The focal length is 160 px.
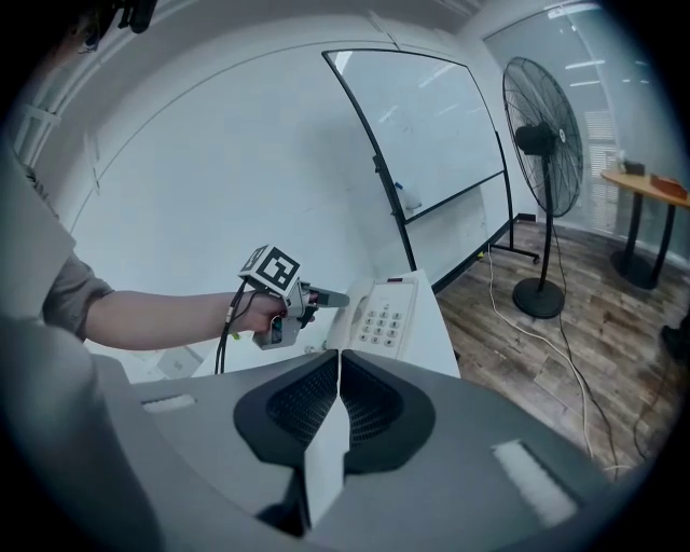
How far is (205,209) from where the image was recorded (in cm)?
68.0

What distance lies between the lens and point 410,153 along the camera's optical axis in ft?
1.975

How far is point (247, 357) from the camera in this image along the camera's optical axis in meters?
0.479

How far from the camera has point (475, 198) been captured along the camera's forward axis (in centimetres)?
113.8

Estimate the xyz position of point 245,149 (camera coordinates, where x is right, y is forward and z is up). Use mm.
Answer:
(-511, 650, 641)

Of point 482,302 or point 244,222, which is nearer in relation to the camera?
point 244,222

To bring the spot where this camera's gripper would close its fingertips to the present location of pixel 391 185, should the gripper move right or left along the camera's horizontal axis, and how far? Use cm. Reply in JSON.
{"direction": "right", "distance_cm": 20.9}

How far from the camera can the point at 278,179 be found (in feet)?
2.475

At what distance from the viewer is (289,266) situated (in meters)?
0.243

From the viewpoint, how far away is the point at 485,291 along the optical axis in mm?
1058

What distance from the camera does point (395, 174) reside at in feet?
2.009

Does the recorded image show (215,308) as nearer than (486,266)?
Yes

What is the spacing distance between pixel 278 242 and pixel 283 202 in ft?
0.709

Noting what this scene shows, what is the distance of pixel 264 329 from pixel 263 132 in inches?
38.27

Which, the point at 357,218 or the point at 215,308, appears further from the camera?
the point at 357,218

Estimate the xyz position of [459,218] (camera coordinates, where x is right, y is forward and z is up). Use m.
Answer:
(0.956, 1.143, 0.447)

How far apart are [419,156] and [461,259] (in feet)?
3.472

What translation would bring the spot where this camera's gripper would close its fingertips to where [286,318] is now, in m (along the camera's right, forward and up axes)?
(-0.083, 0.136, -0.019)

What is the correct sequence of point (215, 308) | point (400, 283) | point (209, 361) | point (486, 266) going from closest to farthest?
1. point (215, 308)
2. point (400, 283)
3. point (209, 361)
4. point (486, 266)

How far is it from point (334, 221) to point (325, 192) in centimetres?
17.1

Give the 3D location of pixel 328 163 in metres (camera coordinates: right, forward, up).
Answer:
(-0.084, 0.796, 0.600)

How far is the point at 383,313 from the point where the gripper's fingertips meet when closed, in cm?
23.5

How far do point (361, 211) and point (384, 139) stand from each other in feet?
1.395

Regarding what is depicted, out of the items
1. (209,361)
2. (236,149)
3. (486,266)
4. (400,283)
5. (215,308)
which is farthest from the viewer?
(486,266)

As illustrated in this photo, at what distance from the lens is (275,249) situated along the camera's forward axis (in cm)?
23.5

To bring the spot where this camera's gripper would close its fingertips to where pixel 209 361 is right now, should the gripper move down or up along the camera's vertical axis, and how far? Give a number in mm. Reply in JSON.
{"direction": "down", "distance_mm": 325}

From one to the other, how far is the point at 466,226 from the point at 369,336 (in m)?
1.443
